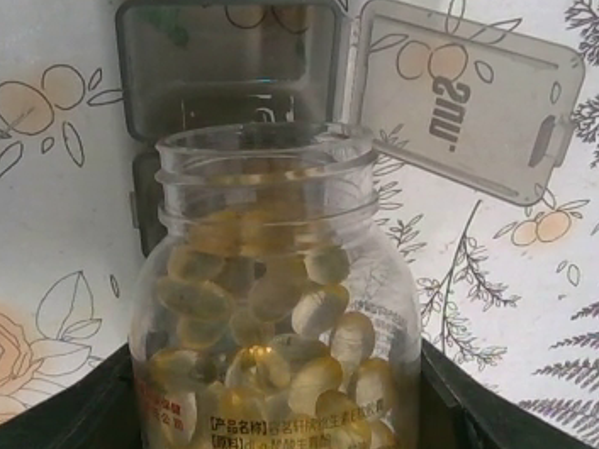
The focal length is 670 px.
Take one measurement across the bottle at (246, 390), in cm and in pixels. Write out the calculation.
Physical size ≈ 4.6 cm
Edge pixels: (138, 390), (418, 390)
Apparent size = 418 − 138 = 280 px
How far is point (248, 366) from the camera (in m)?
0.097
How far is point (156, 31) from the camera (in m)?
0.130
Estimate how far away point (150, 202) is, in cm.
15.3
